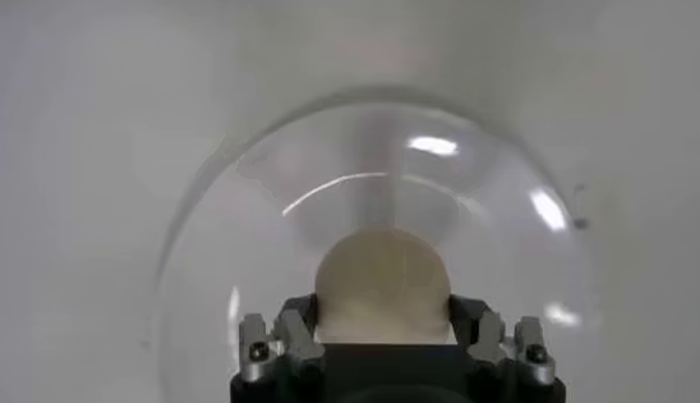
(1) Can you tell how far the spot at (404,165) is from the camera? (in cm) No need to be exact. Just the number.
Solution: 30
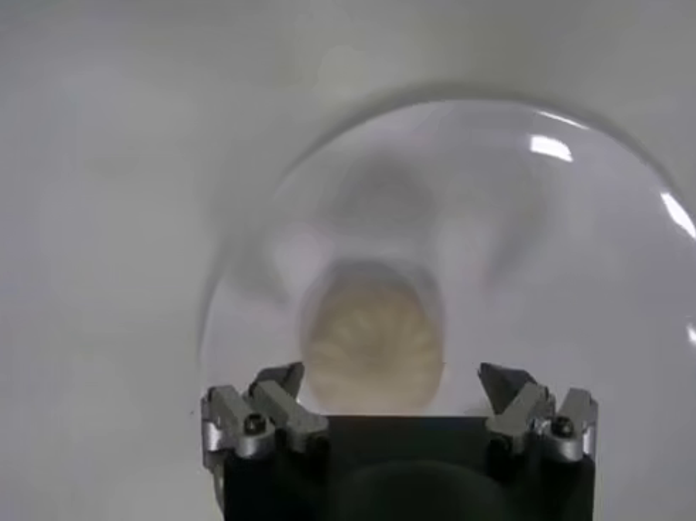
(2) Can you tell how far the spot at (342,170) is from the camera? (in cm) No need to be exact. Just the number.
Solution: 26
